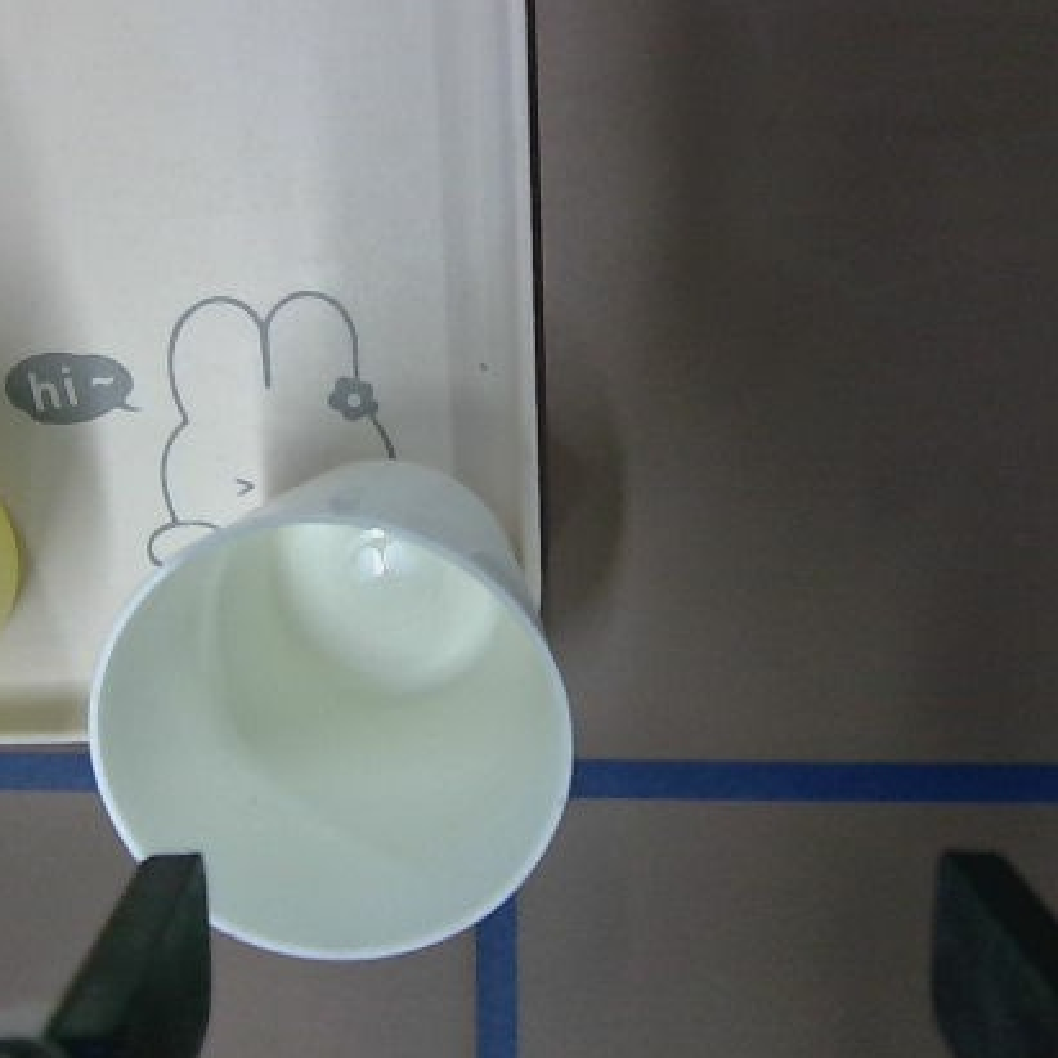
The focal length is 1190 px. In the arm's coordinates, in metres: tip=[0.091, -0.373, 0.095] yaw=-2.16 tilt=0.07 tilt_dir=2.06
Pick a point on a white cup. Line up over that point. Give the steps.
White cup: at (333, 740)
Where the gripper would land: (576, 778)
Offset right in the picture: about -0.050 m
Offset up in the picture: about -0.019 m, after correcting for the viewing angle (in raw pixels, the point is above the landing spot)
Picture right, in the arm's axes = (cos(yaw), sin(yaw)) = (cos(-2.16), sin(-2.16)) = (-0.556, -0.831)
Picture up, in the arm's axes = (-sin(yaw), cos(yaw)) = (0.831, -0.556)
Move = offset right * picture right + offset up * picture up = -0.050 * (-0.556, -0.831) + (-0.019) * (0.831, -0.556) = (0.012, 0.052) m
Target = tip + move = (0.091, -0.373) + (0.012, 0.052) = (0.103, -0.321) m
Length of the move = sqrt(0.012^2 + 0.052^2) = 0.053 m
Lined up before moving (within 0.02 m)? 0.053 >= 0.02, so no
